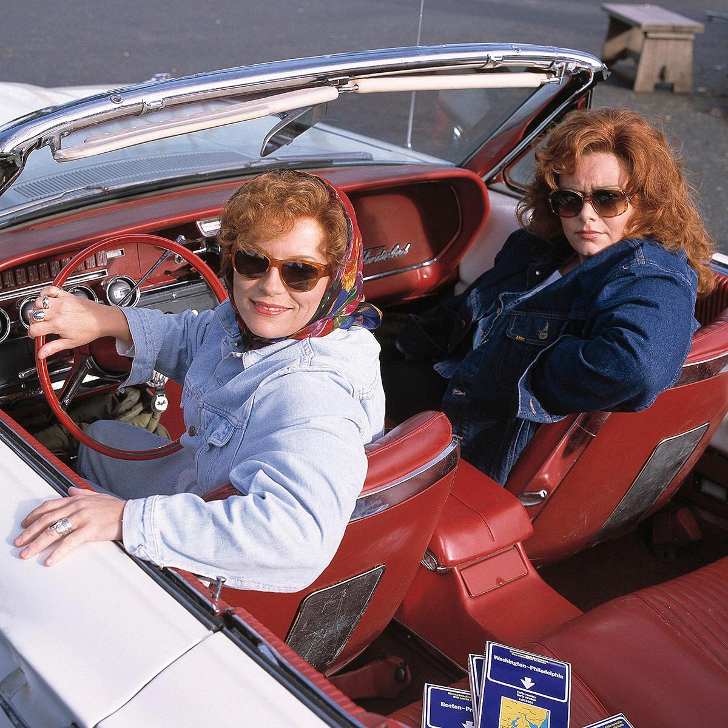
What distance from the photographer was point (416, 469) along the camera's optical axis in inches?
61.7

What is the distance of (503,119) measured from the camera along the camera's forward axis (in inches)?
125

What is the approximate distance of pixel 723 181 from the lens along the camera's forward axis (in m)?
6.85

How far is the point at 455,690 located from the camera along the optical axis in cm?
139

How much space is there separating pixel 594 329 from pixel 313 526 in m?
1.02

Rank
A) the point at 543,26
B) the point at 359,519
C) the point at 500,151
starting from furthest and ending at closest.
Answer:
the point at 543,26, the point at 500,151, the point at 359,519

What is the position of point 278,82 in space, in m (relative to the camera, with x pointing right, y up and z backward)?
(-0.19, 0.64, -1.93)

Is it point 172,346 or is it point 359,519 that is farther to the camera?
point 172,346

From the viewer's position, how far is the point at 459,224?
327 centimetres

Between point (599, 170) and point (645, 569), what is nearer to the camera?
point (599, 170)

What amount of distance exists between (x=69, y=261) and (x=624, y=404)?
144cm

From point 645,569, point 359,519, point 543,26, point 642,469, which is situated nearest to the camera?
point 359,519

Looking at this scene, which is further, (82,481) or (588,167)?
(588,167)

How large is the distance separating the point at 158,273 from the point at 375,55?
34.4 inches

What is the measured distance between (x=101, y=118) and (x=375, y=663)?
4.62ft

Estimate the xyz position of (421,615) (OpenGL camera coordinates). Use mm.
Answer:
(144, -633, -2119)

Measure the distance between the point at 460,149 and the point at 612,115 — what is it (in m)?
1.13

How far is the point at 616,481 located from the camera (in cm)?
227

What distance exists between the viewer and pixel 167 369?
2.03 metres

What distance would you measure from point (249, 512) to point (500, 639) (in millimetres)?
890

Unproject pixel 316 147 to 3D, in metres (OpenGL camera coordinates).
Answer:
(-0.18, 0.82, -3.17)

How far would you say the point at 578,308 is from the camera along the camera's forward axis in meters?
2.21

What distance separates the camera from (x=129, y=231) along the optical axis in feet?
7.43
